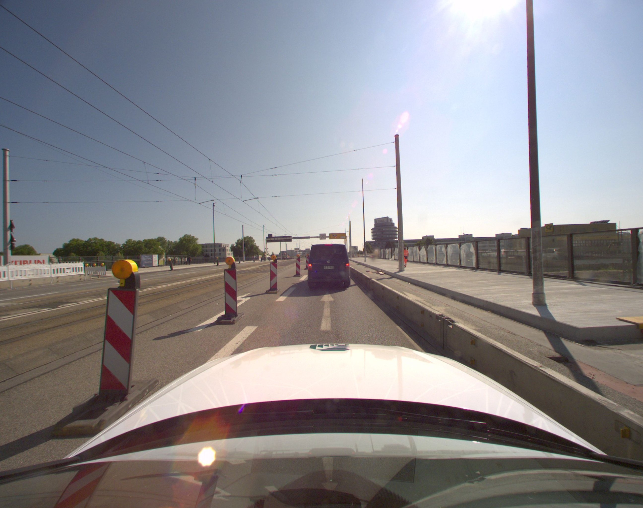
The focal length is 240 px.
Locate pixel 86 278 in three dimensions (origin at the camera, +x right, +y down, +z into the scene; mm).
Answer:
(-19072, 2018, 19187)

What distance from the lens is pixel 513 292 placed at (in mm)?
7562

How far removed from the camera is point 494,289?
8.23 m

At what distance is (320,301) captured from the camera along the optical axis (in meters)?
7.68

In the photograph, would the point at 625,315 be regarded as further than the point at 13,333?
Yes

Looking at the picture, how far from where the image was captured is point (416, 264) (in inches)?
920

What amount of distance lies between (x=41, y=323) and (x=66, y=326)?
0.91 m

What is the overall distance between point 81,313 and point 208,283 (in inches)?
231

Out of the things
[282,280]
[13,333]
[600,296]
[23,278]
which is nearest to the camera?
[13,333]

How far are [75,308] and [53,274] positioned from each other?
53.9ft

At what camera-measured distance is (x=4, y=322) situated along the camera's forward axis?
5189 millimetres

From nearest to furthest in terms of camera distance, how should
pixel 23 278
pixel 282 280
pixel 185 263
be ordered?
pixel 282 280, pixel 23 278, pixel 185 263

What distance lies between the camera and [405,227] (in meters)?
16.9

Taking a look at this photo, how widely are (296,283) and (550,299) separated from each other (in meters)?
9.55

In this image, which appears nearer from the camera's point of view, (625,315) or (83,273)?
(625,315)

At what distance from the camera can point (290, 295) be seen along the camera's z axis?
29.4 feet

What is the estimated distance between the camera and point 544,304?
5876 millimetres

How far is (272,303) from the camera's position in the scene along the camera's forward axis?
7.40 metres

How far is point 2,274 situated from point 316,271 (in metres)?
19.5

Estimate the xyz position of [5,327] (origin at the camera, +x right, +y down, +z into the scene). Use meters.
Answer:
(-6.34, 1.46, 4.76)

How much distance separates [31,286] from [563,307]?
26.7 m

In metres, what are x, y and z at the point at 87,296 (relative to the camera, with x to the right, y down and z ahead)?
(-8.56, 1.56, 8.65)

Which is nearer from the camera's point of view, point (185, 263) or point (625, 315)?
point (625, 315)
